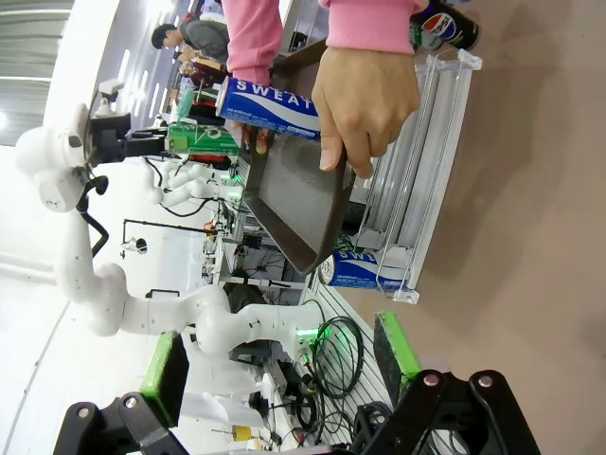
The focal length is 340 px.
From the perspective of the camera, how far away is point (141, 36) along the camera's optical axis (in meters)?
4.071

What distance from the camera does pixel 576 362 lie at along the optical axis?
248 mm

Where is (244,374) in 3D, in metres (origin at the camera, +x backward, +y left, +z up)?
(-3.570, 0.649, -1.547)

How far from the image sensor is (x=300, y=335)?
1028 mm

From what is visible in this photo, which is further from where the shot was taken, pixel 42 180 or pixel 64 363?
pixel 64 363

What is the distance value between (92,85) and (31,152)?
376.3 centimetres

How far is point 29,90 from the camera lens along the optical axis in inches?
111.71

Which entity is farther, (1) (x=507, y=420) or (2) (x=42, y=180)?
(2) (x=42, y=180)

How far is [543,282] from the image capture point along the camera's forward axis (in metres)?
0.305

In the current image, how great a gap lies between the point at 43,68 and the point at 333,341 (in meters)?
4.235

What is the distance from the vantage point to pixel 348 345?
0.910m

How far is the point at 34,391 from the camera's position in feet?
6.830

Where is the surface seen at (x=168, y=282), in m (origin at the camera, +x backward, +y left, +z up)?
(-3.667, 1.527, -0.529)

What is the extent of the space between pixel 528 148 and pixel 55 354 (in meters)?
3.795

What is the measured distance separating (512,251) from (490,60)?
271 millimetres

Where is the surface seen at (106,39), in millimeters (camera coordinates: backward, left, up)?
(-3089, 2297, 2282)

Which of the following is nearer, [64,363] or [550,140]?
[550,140]

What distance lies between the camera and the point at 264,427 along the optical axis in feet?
3.806

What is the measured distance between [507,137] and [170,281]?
12.462ft

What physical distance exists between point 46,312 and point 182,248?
1860 millimetres

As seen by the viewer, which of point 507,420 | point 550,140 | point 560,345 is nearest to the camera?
point 507,420

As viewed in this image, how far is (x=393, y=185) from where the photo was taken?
1.902 feet

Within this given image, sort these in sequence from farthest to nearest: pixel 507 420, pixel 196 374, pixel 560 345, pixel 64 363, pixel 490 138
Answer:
pixel 196 374
pixel 64 363
pixel 490 138
pixel 560 345
pixel 507 420
